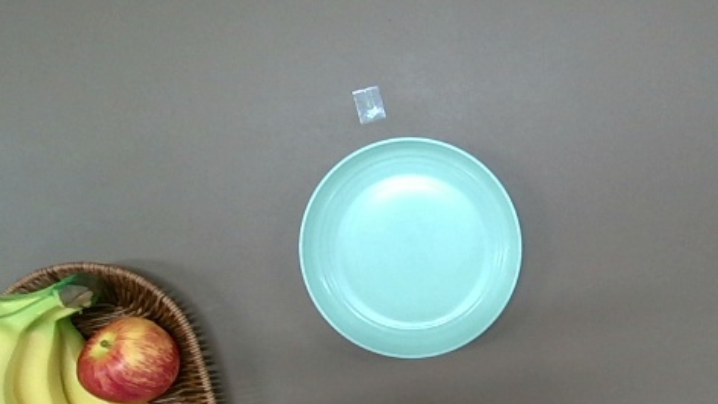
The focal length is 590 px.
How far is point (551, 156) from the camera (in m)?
0.543
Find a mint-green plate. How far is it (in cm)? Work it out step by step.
Pixel: (412, 238)
Endpoints: (299, 247), (520, 247)
Span in the image = 520 − 299 = 221 px
Actual span ≈ 19.7 cm
Distance from the camera = focal length × actual span / span in the image = 590 × 19.7 / 221 = 52.6 cm
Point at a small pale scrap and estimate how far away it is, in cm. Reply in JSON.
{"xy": [368, 98], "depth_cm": 53.5}
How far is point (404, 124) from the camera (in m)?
0.538
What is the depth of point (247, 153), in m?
0.540
